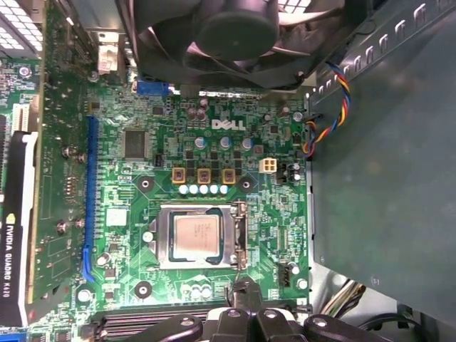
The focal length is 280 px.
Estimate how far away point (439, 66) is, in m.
0.119
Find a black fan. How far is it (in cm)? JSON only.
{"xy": [222, 43], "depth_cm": 12.3}
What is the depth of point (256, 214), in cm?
21.8
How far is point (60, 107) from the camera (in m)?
0.147
